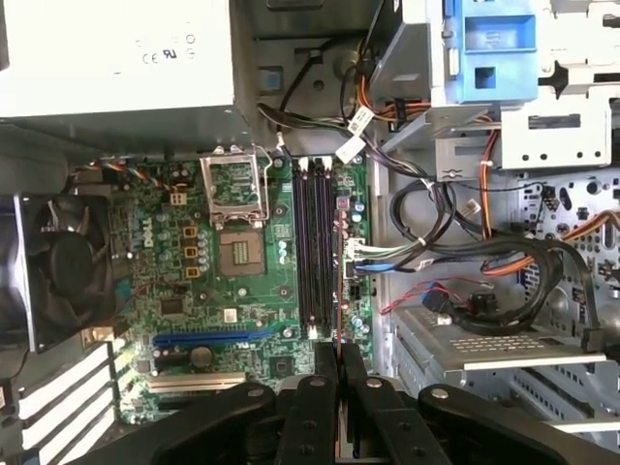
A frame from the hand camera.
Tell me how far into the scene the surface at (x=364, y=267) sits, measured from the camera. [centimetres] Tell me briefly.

Maybe 33.2 centimeters.

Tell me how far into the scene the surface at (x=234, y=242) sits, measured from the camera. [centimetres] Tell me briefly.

Maybe 35.0 centimeters.

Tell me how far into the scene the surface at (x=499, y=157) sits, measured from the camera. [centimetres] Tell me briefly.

Maybe 30.6 centimeters.

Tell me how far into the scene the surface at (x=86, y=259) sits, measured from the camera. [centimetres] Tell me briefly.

Maybe 27.0 centimeters.

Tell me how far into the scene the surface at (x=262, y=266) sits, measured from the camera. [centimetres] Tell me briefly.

Maybe 35.0 centimeters.

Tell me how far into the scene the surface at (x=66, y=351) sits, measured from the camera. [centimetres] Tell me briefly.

Maybe 29.3 centimeters.

